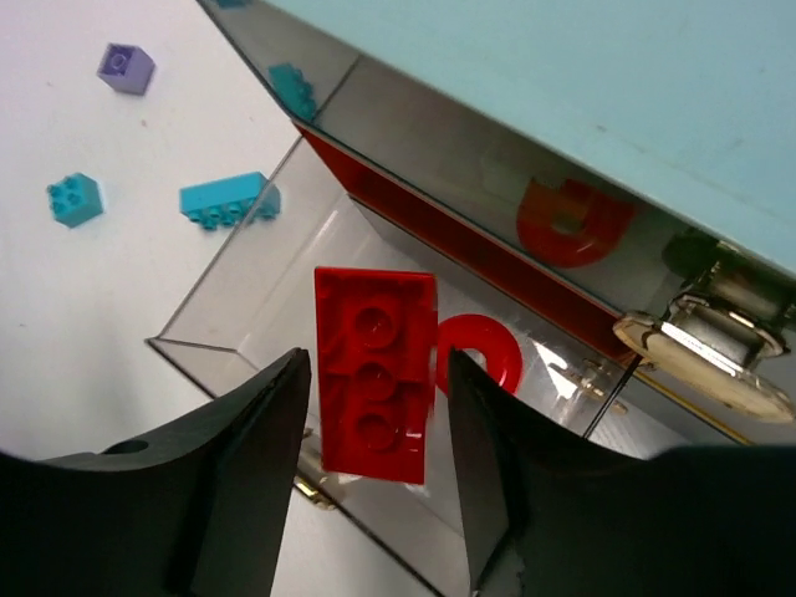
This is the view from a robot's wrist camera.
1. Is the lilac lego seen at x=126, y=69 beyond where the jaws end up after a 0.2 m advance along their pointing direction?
Yep.
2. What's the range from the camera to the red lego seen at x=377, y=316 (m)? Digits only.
0.137
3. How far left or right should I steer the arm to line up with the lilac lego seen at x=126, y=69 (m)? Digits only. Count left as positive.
0.225
